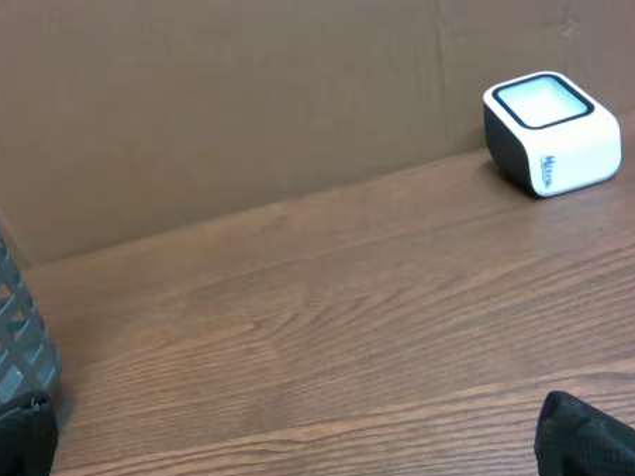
Say how far the tool tip is from the scanner.
A. 23.1 cm
B. 44.6 cm
-> B
